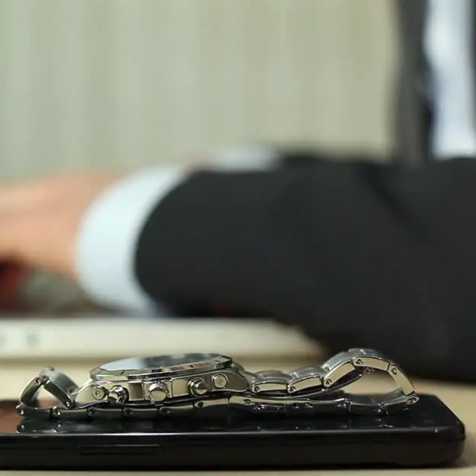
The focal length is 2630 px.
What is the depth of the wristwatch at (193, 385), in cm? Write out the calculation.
Opposite edges: (23, 390), (412, 383)
Actual size ~ 9.9 cm
Size in the image = sqrt((412 - 23)**2 + (390 - 383)**2) = 389 px
Distance = focal length * actual size / size in the image = 2630 * 9.9 / 389 = 66.9 cm
